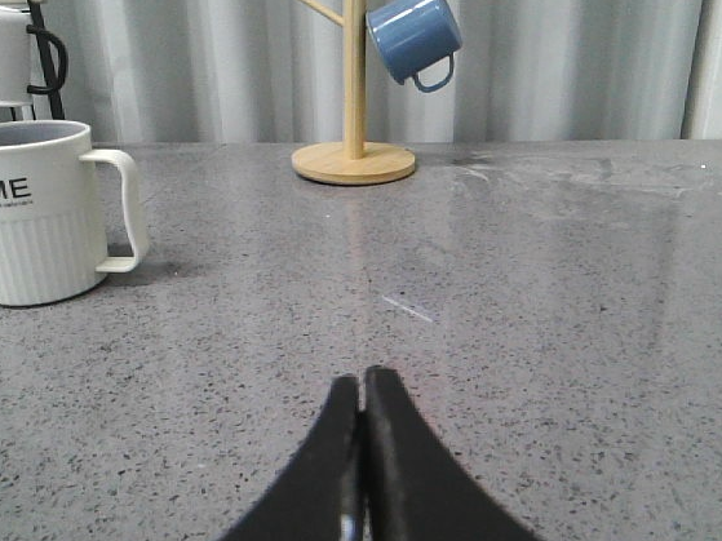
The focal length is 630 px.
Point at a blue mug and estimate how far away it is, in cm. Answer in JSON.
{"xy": [416, 31], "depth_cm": 55.3}
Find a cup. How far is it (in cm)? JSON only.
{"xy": [22, 176], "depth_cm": 34.6}
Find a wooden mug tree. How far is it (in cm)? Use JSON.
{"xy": [346, 163], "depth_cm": 62.5}
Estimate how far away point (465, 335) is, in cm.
33.6
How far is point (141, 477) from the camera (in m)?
0.24
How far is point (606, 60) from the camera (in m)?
0.75
